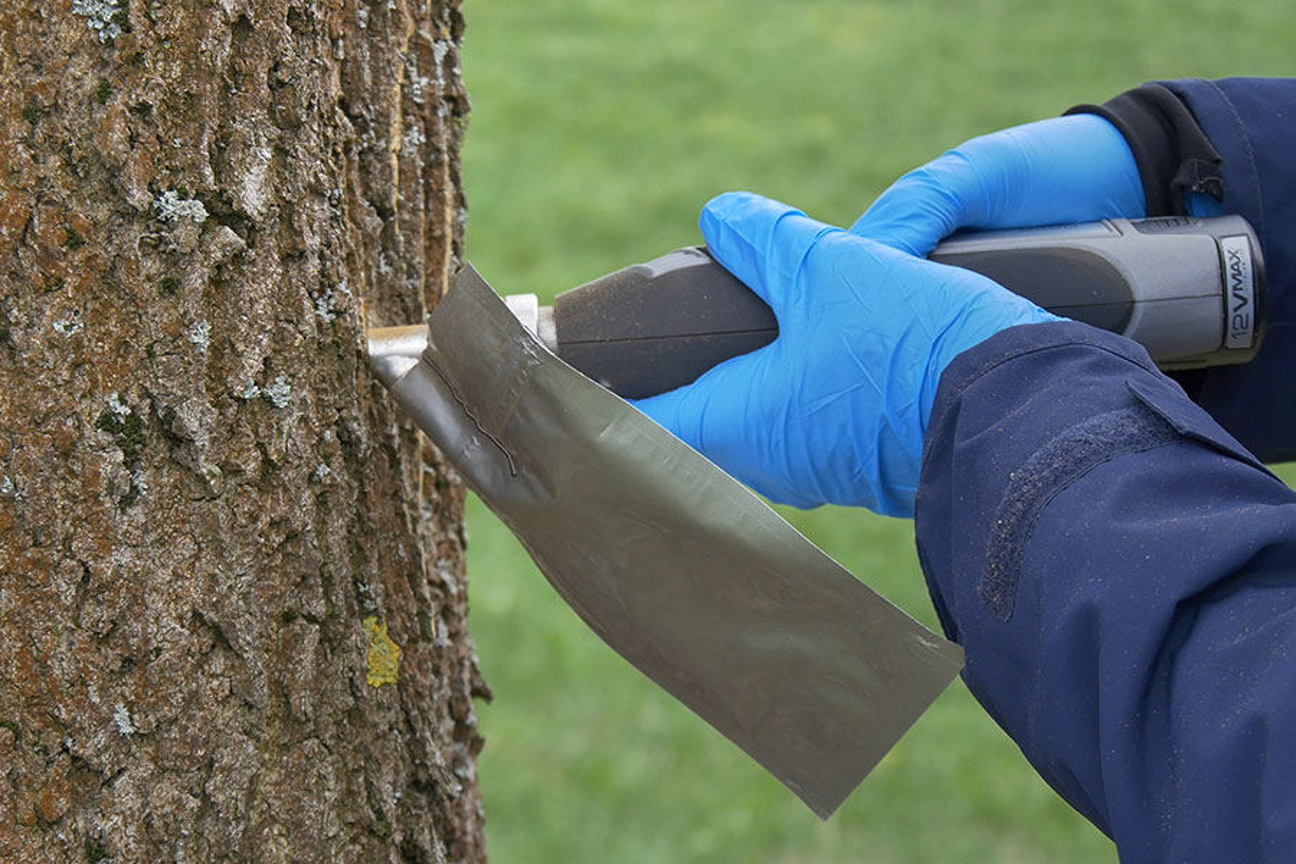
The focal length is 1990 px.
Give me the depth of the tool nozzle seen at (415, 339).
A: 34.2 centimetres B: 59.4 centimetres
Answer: B
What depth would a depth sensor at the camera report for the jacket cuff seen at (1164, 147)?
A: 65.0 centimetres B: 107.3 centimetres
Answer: A
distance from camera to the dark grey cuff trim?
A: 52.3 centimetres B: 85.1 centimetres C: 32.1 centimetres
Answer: A
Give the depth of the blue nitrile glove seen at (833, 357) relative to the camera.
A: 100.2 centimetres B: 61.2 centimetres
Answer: B
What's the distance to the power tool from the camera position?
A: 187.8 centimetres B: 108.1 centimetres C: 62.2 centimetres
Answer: C
